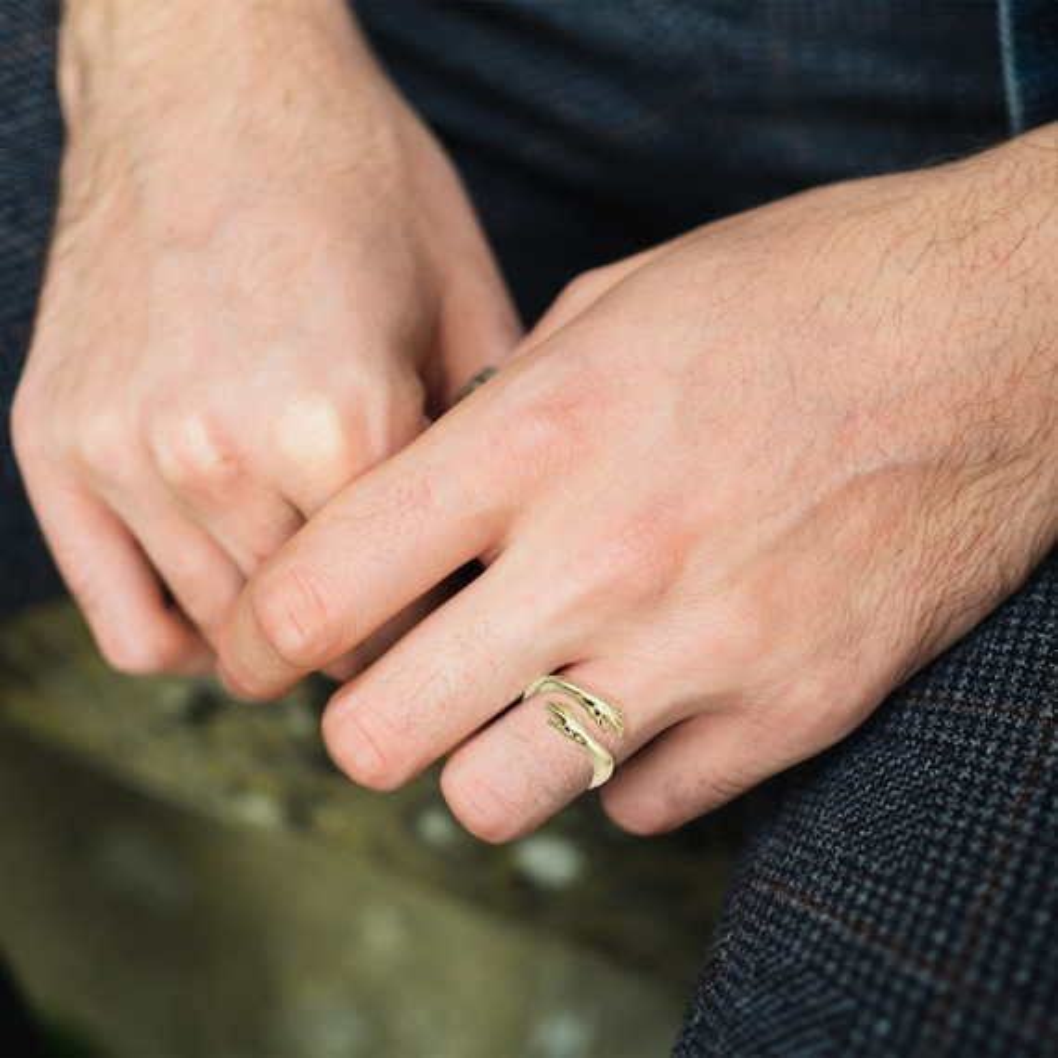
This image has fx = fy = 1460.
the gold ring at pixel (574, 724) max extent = 0.021 metres
